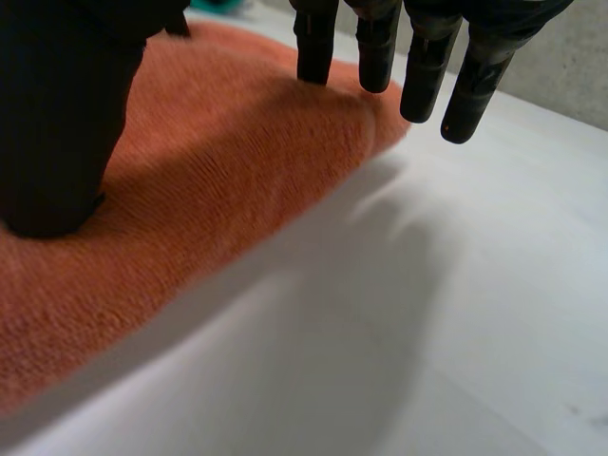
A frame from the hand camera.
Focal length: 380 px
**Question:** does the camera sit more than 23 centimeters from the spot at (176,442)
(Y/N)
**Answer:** N

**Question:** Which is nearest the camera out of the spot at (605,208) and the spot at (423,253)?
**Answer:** spot at (423,253)

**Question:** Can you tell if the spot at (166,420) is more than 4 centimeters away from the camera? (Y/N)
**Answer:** Y

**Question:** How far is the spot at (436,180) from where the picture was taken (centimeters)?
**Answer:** 24.4

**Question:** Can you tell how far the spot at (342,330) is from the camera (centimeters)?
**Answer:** 13.4

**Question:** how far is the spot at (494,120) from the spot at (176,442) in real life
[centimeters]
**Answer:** 42.2

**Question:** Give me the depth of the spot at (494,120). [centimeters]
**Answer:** 39.9

